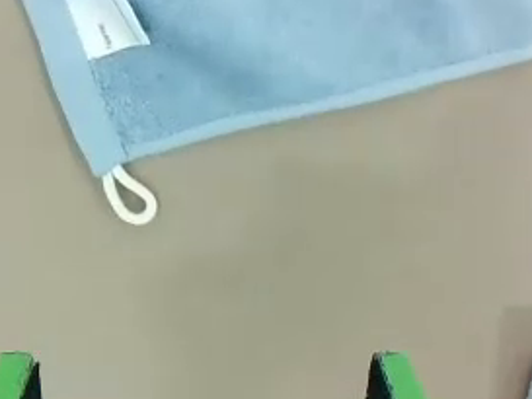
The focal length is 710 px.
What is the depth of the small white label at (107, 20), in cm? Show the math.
True span ≈ 2.7 cm
Endpoints: (77, 30), (133, 12)
Span in the image = √((133 - 77)² + (30 - 12)²) = 59 px
Depth = focal length × true span / span in the image = 710 × 2.7 / 59 = 32.5 cm
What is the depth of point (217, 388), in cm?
38.3
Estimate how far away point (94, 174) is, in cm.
33.8
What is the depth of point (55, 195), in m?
0.34
